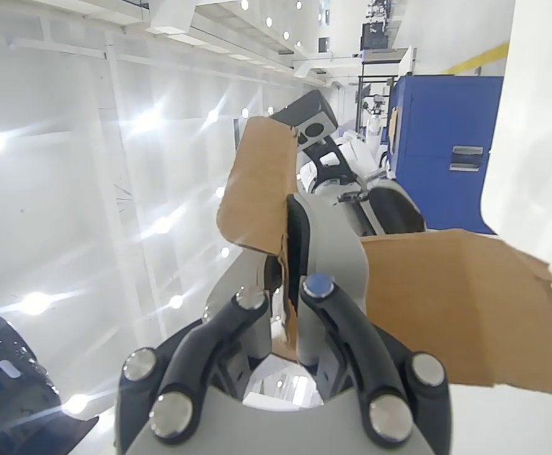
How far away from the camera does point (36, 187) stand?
314.6cm

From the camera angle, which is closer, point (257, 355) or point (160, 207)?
point (257, 355)

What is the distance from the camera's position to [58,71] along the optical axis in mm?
3229

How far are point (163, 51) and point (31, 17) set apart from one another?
191.3 cm

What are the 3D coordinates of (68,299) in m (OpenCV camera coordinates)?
(-2.445, 0.868, 3.495)

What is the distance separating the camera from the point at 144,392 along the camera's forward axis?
0.07m

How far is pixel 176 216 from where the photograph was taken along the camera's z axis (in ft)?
16.17

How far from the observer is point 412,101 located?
1163mm

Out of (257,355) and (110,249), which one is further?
(110,249)

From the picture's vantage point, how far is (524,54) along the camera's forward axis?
474 mm

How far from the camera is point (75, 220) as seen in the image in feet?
11.59

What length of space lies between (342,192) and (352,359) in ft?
0.78

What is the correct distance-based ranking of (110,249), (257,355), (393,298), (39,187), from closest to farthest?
(257,355) < (393,298) < (39,187) < (110,249)

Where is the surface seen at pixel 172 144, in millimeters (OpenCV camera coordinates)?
(-1620, -1360, 4779)

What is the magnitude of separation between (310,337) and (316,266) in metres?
0.02

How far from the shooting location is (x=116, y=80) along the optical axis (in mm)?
3838

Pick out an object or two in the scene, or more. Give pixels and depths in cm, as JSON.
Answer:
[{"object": "carton", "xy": [466, 303], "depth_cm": 12.8}]

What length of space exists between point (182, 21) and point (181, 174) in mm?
2259
